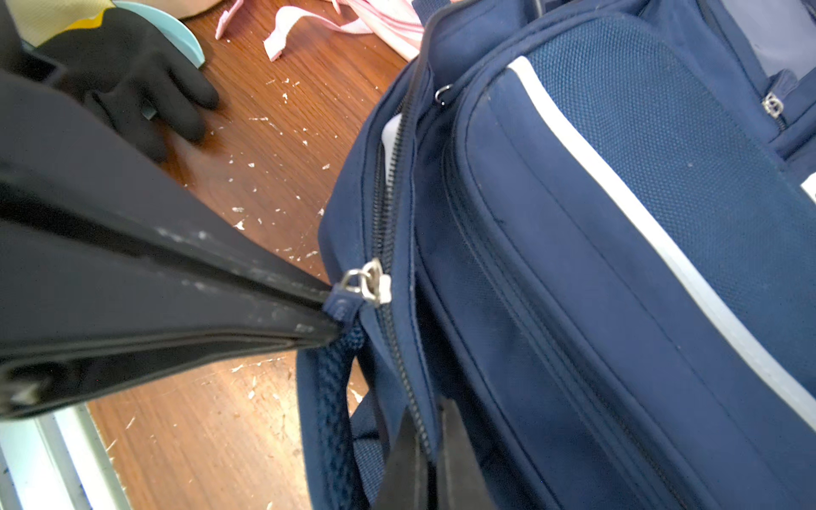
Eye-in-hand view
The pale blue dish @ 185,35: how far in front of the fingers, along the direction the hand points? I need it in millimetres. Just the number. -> 266
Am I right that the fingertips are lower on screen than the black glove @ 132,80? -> yes
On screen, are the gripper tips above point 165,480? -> yes
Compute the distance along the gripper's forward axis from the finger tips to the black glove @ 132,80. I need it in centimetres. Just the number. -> 20.7
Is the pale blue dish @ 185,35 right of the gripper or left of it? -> left
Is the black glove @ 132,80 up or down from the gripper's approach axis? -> up
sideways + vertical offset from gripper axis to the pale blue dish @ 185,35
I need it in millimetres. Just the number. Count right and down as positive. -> [-213, -138]
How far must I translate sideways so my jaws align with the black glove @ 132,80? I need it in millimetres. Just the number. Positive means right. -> -230
